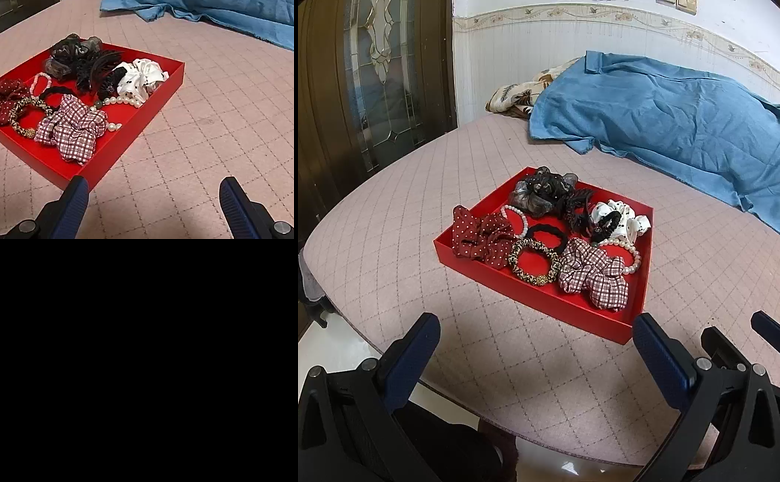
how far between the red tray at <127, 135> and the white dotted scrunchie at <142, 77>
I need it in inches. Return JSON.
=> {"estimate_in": 3.4}
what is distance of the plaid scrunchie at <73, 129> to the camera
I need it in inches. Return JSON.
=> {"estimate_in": 9.3}
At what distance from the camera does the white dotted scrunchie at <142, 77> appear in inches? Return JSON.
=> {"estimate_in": 11.7}
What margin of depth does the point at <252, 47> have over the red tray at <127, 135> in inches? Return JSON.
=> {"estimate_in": 8.2}
